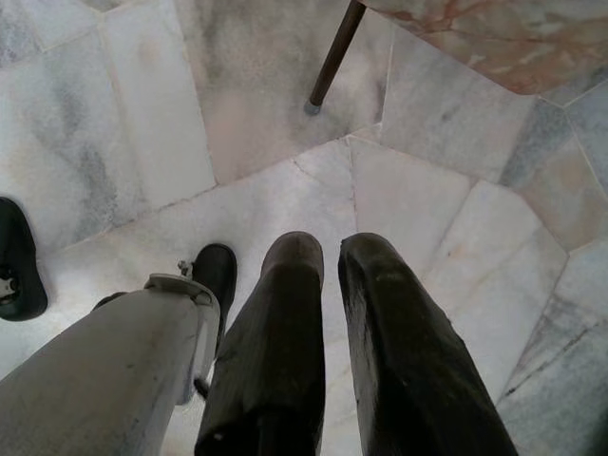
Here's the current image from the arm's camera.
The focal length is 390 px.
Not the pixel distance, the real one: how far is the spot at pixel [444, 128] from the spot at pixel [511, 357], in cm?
45.3
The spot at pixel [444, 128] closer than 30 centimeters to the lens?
no
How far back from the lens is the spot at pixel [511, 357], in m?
0.731
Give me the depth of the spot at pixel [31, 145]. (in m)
0.610
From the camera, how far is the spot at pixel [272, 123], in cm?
64.7
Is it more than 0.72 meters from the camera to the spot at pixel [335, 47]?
no
